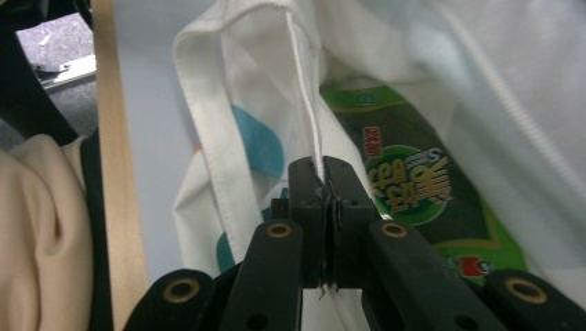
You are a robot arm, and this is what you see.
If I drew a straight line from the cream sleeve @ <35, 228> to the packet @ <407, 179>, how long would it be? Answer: 32.6 cm
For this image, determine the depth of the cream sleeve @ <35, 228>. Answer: 27.6 cm
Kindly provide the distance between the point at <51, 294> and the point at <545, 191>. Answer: 34.6 cm
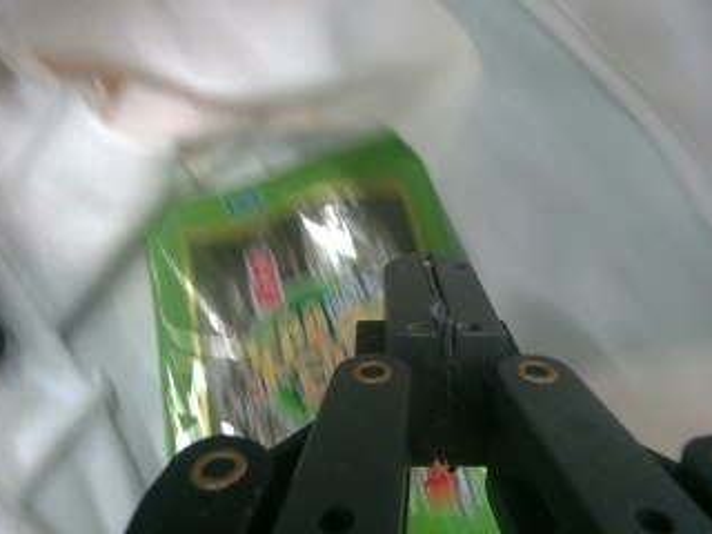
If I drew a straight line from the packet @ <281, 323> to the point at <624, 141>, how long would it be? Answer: 17.1 cm
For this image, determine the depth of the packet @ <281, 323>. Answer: 16.6 cm
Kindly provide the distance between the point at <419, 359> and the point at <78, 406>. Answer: 12.5 cm
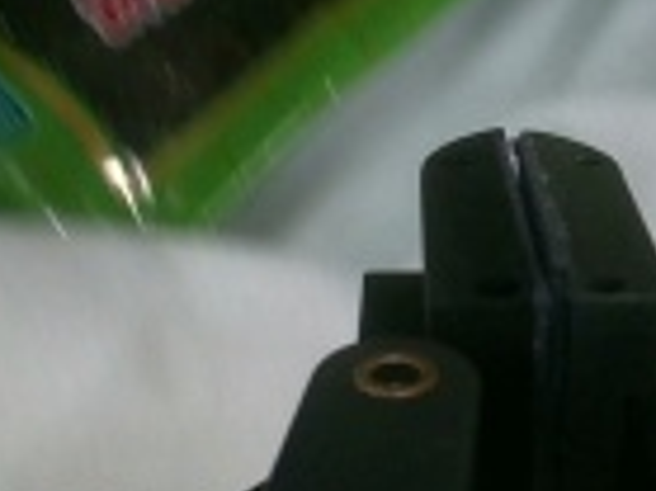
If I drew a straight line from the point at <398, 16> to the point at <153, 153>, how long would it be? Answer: 4.5 cm
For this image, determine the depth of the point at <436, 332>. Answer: 8.3 cm
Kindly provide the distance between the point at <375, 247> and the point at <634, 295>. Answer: 10.0 cm
